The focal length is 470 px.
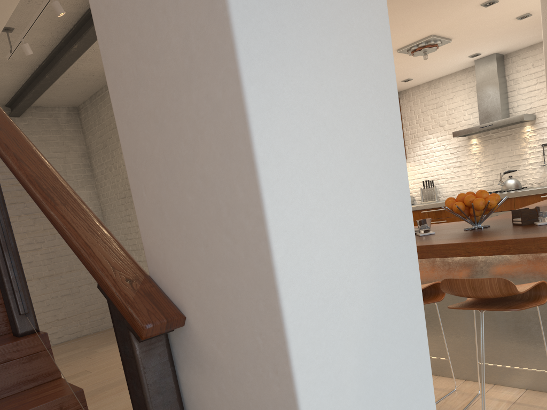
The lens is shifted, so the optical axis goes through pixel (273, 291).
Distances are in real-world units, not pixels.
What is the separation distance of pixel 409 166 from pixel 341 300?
778 cm

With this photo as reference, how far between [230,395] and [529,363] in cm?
222

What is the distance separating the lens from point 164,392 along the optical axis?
1.09 meters

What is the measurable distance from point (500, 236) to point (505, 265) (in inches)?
14.0

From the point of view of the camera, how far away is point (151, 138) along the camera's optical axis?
956 millimetres

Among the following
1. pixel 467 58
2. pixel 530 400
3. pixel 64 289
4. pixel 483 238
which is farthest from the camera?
pixel 467 58

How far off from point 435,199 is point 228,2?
760 cm

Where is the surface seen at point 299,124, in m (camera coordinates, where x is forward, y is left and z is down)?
(0.81, -0.05, -0.29)

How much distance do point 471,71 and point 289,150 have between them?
7462mm

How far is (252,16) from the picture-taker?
0.74 meters

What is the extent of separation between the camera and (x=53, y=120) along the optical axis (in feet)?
19.8

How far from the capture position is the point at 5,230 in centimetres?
171

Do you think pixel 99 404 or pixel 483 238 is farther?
pixel 483 238

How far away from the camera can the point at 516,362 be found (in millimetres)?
2638

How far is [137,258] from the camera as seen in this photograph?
604cm

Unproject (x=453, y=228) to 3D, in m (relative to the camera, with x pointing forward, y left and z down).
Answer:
(3.02, -1.17, -0.41)

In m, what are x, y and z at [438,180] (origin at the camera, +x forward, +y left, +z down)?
(7.72, -2.73, -1.85)

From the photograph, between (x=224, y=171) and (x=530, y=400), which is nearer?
(x=224, y=171)

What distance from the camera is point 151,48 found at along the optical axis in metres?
0.88

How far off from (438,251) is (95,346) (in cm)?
175

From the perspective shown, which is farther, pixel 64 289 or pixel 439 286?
pixel 439 286

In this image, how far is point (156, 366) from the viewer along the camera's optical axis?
3.52 ft

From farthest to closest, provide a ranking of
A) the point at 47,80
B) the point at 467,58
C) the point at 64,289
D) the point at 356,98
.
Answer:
the point at 467,58, the point at 47,80, the point at 64,289, the point at 356,98
